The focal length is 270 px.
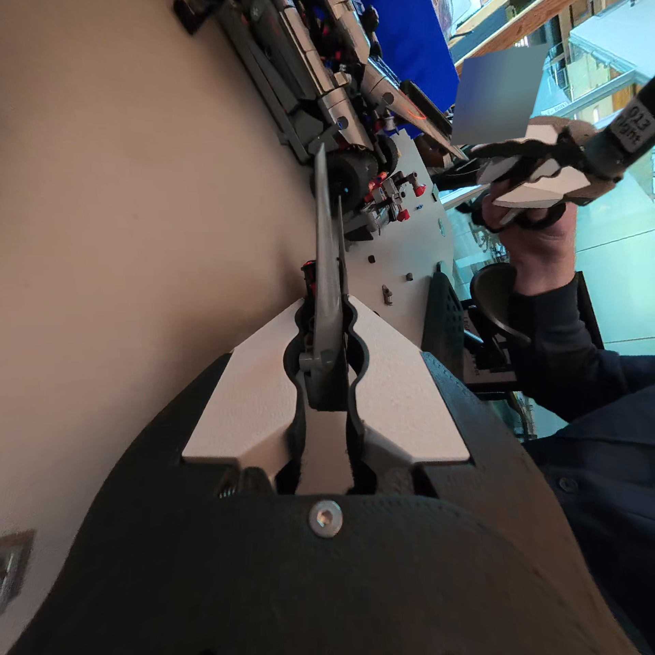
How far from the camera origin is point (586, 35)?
4.436 metres

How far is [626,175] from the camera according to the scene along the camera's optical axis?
2378 mm

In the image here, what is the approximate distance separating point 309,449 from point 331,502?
0.431ft

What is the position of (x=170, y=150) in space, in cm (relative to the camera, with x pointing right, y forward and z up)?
(-8.3, 14.5, 9.3)

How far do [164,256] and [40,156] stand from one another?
52 mm

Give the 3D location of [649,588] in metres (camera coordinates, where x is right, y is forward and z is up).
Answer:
(0.242, 0.207, -0.197)

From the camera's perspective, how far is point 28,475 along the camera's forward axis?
0.087 meters

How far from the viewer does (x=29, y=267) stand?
9.6 cm

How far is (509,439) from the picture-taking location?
67 mm

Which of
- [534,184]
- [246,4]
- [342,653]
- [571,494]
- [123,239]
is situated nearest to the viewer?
[342,653]

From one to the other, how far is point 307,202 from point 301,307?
0.467 ft

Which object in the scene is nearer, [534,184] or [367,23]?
[367,23]

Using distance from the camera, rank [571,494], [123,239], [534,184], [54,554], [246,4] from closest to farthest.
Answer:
[54,554] < [123,239] < [246,4] < [534,184] < [571,494]

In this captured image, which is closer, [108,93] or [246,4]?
[108,93]

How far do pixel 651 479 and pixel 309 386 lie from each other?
1.156 ft

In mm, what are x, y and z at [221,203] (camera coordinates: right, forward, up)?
(-62, 162, 73)

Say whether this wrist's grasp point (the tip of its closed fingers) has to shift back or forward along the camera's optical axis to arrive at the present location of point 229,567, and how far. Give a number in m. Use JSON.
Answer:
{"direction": "back", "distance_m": 0.108}

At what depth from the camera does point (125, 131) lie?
130mm

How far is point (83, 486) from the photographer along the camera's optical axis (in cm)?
9.5

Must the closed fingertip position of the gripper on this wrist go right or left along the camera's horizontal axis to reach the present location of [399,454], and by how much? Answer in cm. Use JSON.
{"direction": "right", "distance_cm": 1.6}

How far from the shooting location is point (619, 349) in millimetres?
1595

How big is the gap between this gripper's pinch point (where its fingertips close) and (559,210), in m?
0.291

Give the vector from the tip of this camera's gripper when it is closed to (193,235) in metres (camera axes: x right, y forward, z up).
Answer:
(-0.071, -0.007, 0.033)

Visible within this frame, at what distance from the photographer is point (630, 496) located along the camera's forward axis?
0.804 feet

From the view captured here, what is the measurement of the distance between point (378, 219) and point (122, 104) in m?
0.178

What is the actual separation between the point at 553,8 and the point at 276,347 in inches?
166.91
